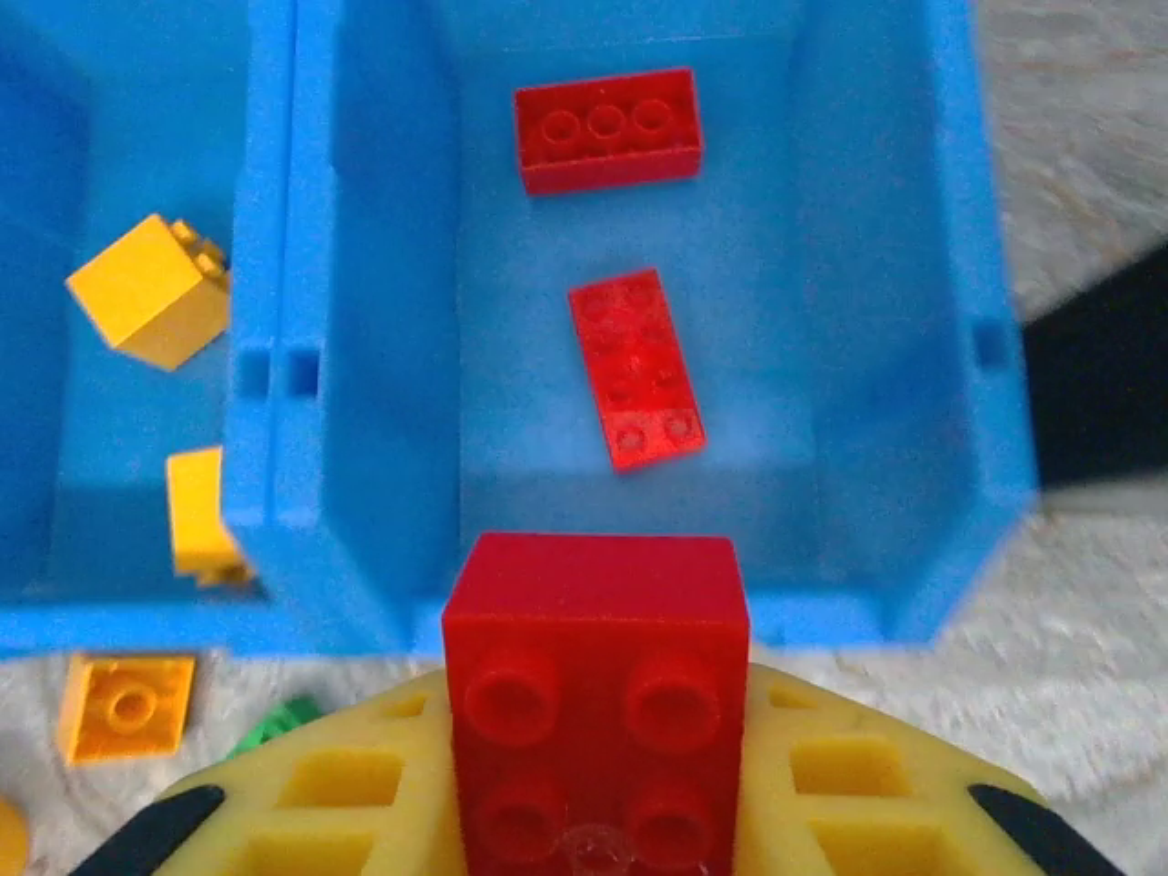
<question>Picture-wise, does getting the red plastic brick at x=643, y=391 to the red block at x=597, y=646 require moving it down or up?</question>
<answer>down</answer>
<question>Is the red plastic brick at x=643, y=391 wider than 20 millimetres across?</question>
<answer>yes</answer>
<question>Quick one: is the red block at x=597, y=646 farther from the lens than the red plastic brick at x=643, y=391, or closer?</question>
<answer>closer</answer>
